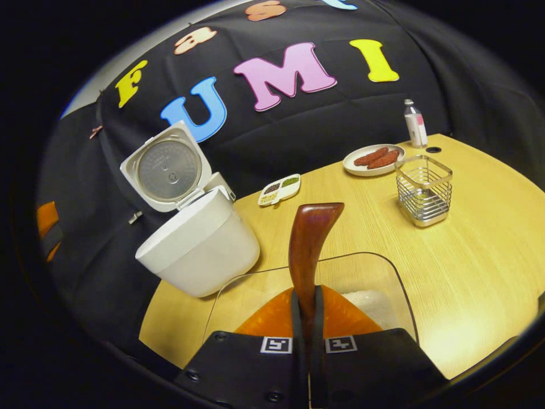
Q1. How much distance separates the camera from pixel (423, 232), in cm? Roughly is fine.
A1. Pixel (423, 232) sits about 21 centimetres away.

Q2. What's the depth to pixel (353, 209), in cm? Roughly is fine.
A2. 36 centimetres from the camera.

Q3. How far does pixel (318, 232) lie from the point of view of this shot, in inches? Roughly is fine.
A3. Close to 4 inches.

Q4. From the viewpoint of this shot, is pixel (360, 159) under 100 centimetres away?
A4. yep

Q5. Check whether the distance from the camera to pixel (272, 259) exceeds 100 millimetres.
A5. yep

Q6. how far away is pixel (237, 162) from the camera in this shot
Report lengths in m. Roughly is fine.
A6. Roughly 0.80 metres.

